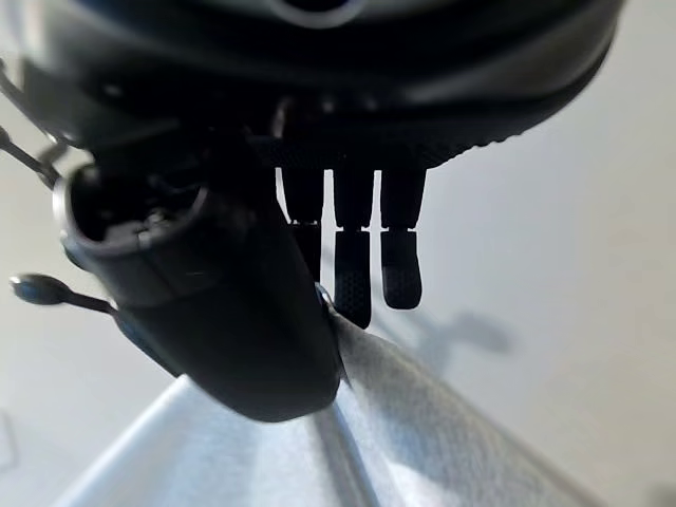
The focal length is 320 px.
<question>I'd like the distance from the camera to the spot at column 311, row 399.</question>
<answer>92 mm</answer>
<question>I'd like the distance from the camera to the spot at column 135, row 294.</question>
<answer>62 mm</answer>
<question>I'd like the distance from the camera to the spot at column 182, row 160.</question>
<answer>55 mm</answer>
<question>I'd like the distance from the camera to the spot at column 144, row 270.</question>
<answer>58 mm</answer>
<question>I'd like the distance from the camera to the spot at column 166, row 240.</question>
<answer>55 mm</answer>
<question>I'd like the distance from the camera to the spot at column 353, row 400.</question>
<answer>102 mm</answer>
